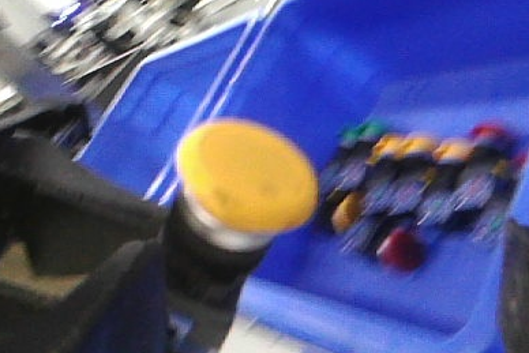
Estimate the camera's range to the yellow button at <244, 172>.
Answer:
roughly 165 millimetres
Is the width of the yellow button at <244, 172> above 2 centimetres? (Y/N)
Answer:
Y
